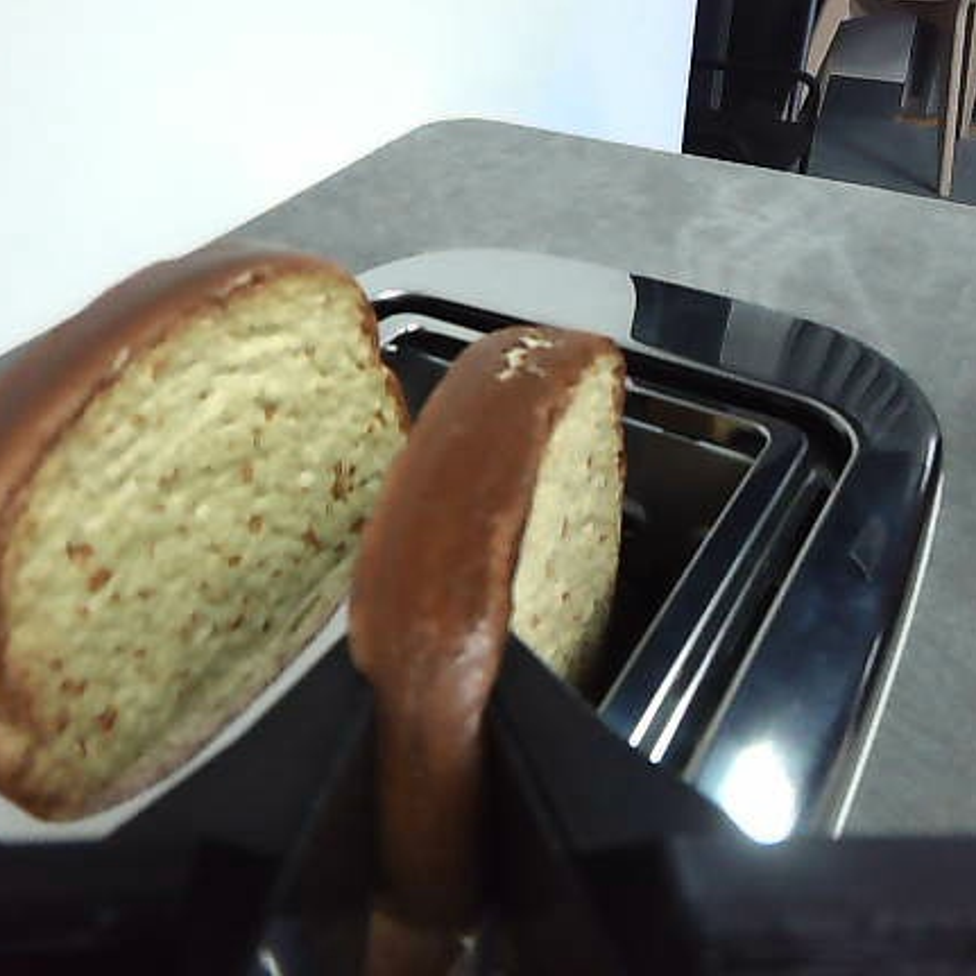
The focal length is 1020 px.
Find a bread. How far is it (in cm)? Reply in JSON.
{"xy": [130, 533], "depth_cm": 16.3}
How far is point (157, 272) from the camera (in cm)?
17.6
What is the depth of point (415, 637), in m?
0.10
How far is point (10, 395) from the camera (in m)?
0.15
